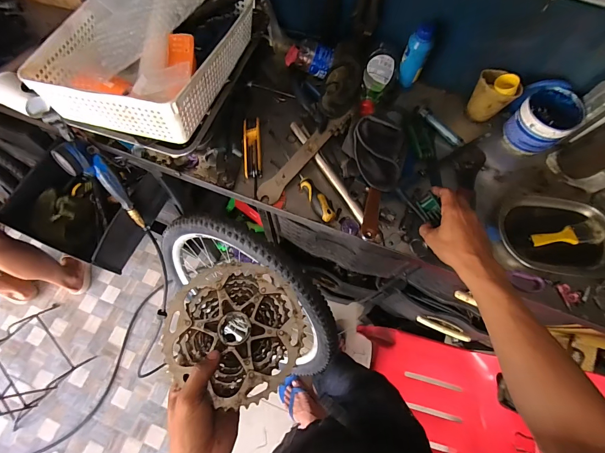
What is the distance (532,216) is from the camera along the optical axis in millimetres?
772

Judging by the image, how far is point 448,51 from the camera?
2.063ft

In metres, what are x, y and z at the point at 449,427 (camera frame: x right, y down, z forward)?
(0.417, 0.573, 0.916)

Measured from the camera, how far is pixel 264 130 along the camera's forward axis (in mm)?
692

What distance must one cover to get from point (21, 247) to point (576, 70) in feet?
5.413

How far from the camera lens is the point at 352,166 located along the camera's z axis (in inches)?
24.44

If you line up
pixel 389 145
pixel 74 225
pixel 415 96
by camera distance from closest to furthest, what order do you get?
1. pixel 389 145
2. pixel 415 96
3. pixel 74 225

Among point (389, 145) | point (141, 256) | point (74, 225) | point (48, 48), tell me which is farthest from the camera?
point (141, 256)

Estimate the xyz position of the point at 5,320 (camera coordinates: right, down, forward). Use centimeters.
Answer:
(-128.8, 40.9, 135.9)

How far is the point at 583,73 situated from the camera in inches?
24.00

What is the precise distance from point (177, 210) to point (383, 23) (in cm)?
73.8

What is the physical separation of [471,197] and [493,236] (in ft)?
0.280

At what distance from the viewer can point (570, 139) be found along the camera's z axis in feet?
2.187

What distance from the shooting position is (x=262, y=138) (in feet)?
2.256

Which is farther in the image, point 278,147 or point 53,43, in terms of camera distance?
point 278,147

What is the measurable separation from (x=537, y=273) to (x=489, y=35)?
0.446 metres

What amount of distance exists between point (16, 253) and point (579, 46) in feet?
5.397

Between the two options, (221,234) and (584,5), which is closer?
(584,5)

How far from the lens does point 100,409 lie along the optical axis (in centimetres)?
124.5

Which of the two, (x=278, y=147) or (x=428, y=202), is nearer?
(x=428, y=202)

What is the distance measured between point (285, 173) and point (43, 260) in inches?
44.94

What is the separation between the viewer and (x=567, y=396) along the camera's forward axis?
34.6 cm

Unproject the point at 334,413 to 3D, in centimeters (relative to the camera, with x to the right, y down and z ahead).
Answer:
(6.1, 36.1, 61.6)
